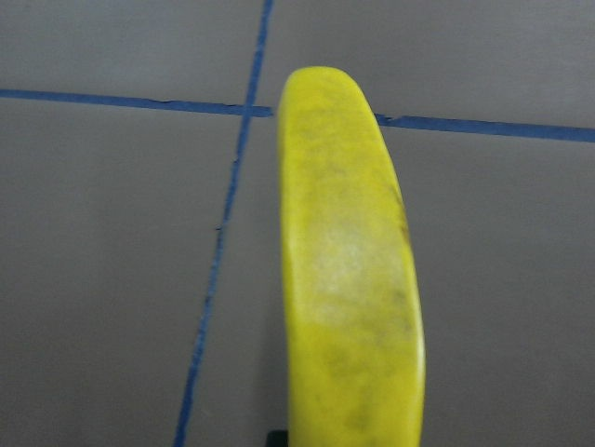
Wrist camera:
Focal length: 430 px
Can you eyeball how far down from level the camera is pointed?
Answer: 70°
